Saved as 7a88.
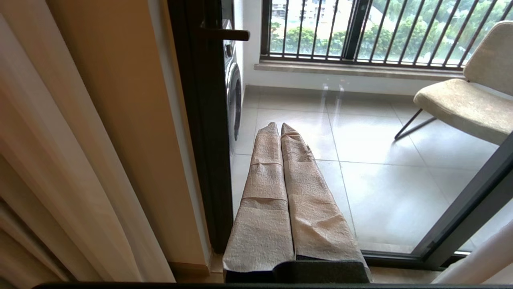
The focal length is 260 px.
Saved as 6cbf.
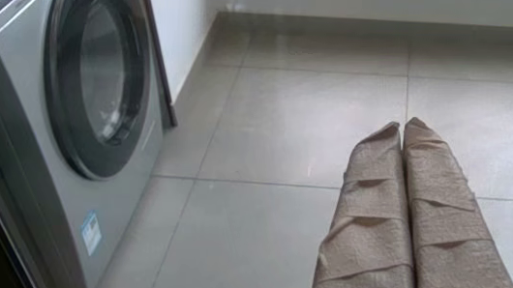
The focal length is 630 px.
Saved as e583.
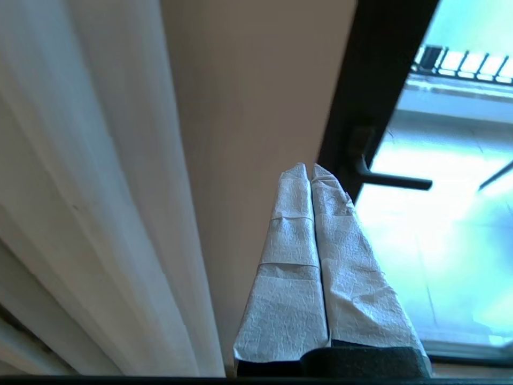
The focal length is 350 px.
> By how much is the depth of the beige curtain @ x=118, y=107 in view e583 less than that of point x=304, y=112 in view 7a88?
171 cm
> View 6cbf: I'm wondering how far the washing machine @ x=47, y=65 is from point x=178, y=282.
58 cm
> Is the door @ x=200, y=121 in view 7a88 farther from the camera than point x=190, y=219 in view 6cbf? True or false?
False
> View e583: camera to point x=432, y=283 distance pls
124 cm
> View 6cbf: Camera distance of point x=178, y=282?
149 cm
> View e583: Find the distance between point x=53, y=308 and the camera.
49 cm
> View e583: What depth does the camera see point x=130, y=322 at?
49 cm
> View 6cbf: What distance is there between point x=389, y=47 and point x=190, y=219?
92 cm
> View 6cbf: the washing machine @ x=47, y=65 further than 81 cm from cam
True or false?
True
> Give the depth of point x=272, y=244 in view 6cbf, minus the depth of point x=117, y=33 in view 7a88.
103 cm
